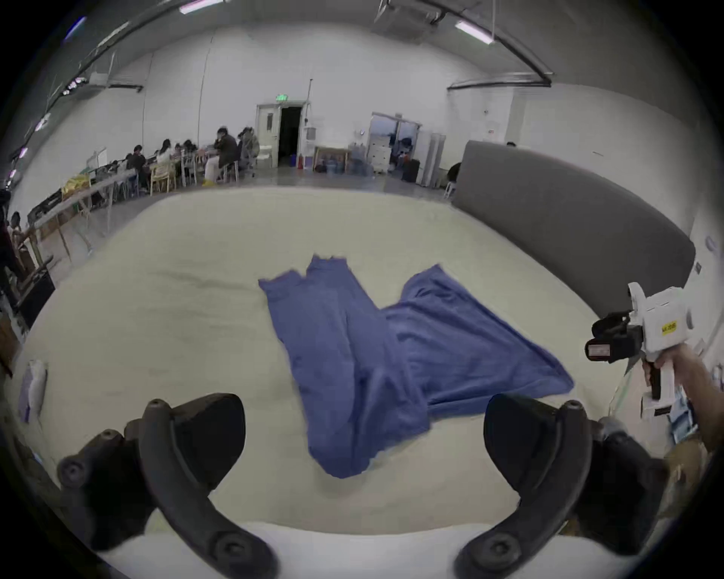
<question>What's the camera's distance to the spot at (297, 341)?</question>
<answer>29.2 cm.</answer>
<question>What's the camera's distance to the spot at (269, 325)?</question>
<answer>31.8 cm.</answer>
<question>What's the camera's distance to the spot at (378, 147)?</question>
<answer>624.6 cm.</answer>
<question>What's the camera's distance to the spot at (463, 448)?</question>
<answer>19.8 cm.</answer>
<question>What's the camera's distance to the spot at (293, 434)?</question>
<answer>19.6 cm.</answer>
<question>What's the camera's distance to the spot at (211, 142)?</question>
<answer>446.5 cm.</answer>
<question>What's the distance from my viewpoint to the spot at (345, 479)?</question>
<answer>16.4 cm.</answer>
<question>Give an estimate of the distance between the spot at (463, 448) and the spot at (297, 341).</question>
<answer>26.6 cm.</answer>
